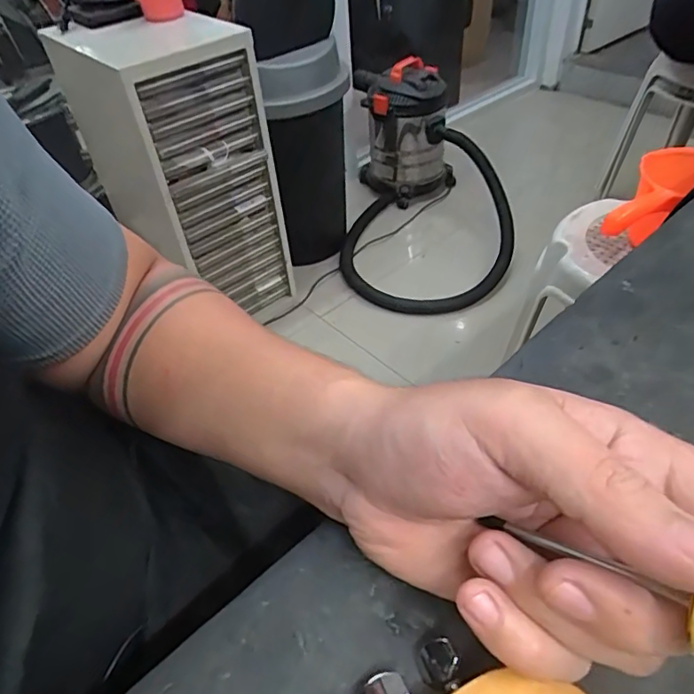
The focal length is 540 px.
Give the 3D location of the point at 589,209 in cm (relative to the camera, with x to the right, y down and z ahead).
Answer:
(42.8, -24.2, 94.9)

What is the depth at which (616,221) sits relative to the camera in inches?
28.72

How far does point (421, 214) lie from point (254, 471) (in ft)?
5.418

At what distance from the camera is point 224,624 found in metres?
0.220

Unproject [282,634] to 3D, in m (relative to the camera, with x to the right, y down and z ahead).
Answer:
(-0.026, 0.115, 0.216)

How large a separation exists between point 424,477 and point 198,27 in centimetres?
132.3

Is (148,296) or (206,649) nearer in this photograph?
(206,649)

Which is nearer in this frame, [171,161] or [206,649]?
[206,649]

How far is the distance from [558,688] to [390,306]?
139.3cm

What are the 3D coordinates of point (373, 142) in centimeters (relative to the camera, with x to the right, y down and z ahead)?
(9.5, -74.0, 194.8)

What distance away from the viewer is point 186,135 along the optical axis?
3.695 feet

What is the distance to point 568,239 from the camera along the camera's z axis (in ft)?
3.030

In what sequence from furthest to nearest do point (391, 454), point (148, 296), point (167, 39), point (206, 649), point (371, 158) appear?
point (371, 158) > point (167, 39) > point (148, 296) > point (206, 649) > point (391, 454)

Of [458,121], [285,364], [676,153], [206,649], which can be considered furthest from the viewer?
[458,121]

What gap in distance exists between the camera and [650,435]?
0.182m

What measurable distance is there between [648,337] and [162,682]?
304 millimetres

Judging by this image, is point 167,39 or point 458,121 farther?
point 458,121

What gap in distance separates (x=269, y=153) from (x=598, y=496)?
4.017ft

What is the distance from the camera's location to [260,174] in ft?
4.137

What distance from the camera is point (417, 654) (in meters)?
0.206

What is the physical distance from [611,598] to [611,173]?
77.61 inches

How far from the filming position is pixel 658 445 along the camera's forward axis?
179 millimetres

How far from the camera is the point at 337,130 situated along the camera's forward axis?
61.75 inches
